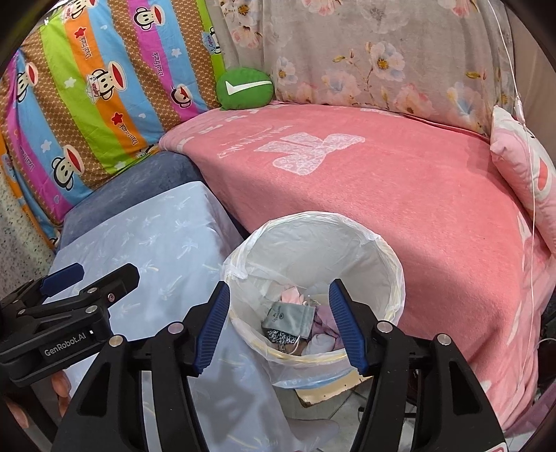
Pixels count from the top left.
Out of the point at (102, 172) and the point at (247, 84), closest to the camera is the point at (102, 172).
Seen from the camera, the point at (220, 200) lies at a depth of 29 in.
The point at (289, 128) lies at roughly 26 in from the camera.
